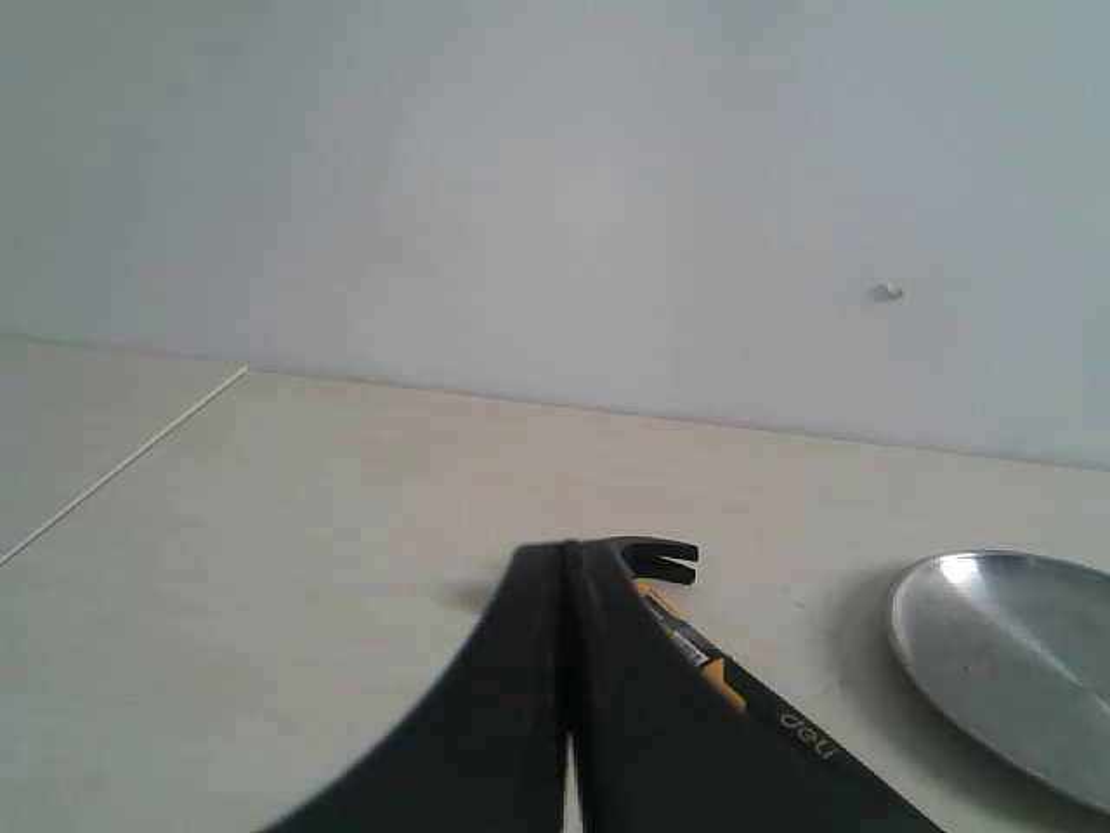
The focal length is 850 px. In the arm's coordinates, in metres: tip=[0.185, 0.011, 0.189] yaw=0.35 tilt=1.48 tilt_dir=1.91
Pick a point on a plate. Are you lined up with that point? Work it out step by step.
Plate: pixel (999, 632)
Where the gripper would land if it went straight down: below the picture
Gap right in the picture ~ 0.269 m
Gap up in the picture ~ 0.271 m
Picture right, in the arm's axes = (cos(yaw), sin(yaw)) = (cos(0.35), sin(0.35)) = (0.939, 0.343)
Picture up, in the arm's axes = (-sin(yaw), cos(yaw)) = (-0.343, 0.939)
Move = gap right * picture right + gap up * picture up = 0.269 * (0.939, 0.343) + 0.271 * (-0.343, 0.939) = (0.160, 0.347) m
Goal = tip + move = (0.185, 0.011) + (0.160, 0.347) = (0.345, 0.358) m
Distance to move = sqrt(0.160**2 + 0.347**2) = 0.382 m
Lined up (within 0.02 m)? 0.382 >= 0.02, so no
